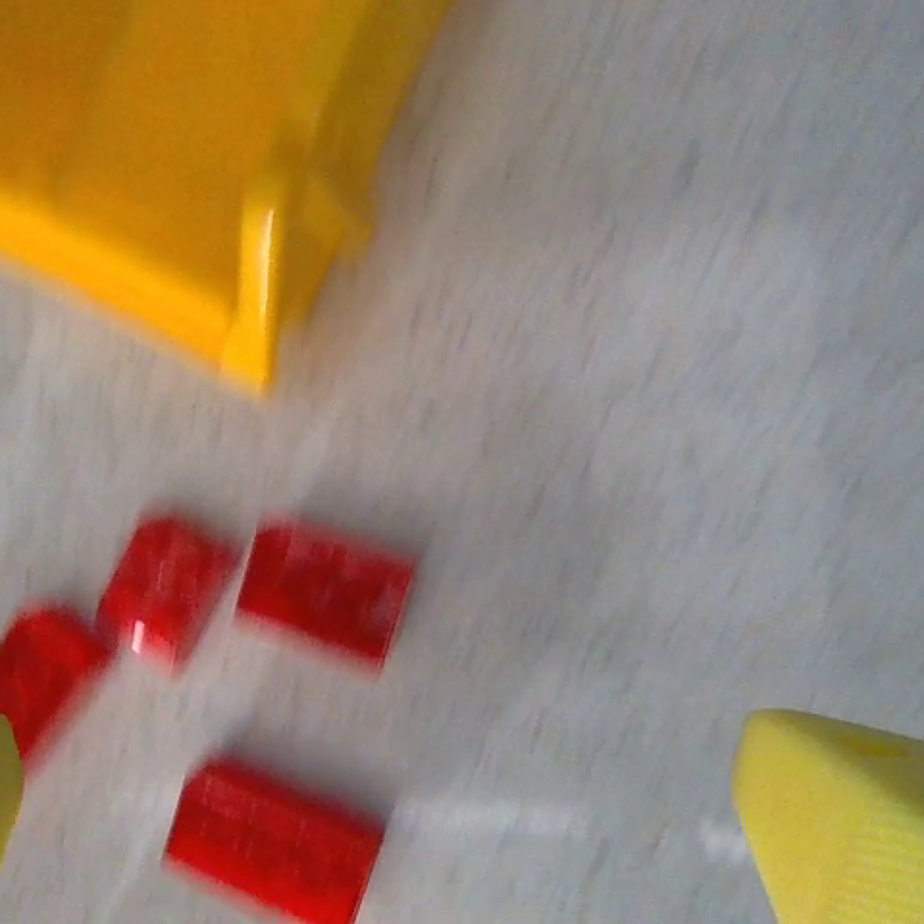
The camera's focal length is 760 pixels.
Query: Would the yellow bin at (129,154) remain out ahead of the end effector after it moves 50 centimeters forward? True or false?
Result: False.
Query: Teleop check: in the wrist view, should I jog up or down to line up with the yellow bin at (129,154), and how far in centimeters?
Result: 5.6 centimeters up.
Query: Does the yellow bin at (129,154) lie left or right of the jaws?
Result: Left.
